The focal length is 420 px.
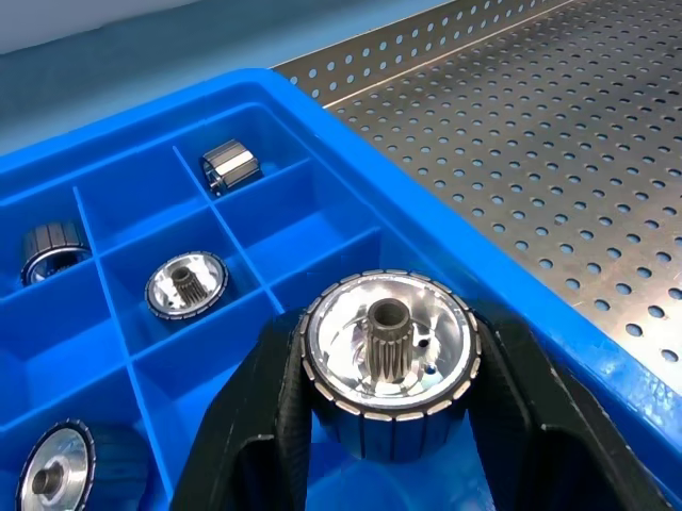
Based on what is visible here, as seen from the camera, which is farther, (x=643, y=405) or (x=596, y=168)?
(x=596, y=168)

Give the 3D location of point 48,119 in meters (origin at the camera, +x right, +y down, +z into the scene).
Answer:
(-0.233, -0.112, 0.326)

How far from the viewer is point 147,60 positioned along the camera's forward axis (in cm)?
37.5

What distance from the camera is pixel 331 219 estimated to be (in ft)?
0.673

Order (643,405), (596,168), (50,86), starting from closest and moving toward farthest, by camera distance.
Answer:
(643,405) < (596,168) < (50,86)

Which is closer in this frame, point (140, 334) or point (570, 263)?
point (140, 334)

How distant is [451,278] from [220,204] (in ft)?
0.344

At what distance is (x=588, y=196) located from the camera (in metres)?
0.222

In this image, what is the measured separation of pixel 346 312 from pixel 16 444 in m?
0.117

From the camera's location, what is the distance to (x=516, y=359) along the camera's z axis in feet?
0.250

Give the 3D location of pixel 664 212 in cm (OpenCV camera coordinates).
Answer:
(16.4, -2.5, 21.1)

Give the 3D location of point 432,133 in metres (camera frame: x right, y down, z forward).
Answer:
(0.058, -0.083, 0.271)

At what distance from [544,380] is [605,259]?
154 millimetres

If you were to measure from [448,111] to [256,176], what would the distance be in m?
0.152

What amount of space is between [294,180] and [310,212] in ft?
0.078

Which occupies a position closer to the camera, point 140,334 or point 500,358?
point 500,358

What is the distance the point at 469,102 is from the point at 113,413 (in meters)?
0.277

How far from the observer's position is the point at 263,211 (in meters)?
0.199

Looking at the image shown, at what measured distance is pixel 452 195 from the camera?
23.1cm

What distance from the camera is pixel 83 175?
19.4cm

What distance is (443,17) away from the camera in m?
0.326

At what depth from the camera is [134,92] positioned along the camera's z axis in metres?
0.345

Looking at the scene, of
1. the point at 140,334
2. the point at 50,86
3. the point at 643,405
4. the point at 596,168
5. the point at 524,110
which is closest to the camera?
the point at 643,405
